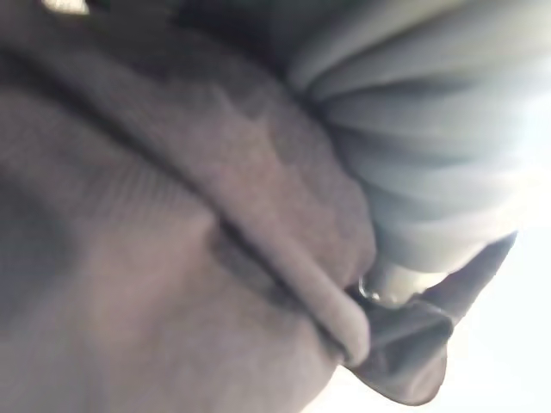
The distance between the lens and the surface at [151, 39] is 3 inches.
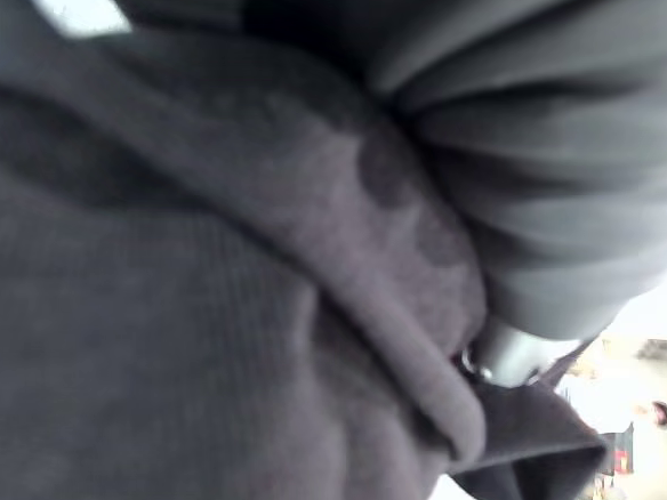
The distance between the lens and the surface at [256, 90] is 3 inches.
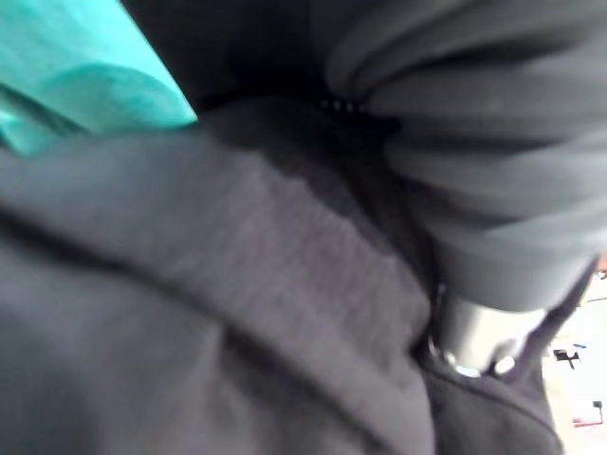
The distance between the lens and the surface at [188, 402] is 3 inches.
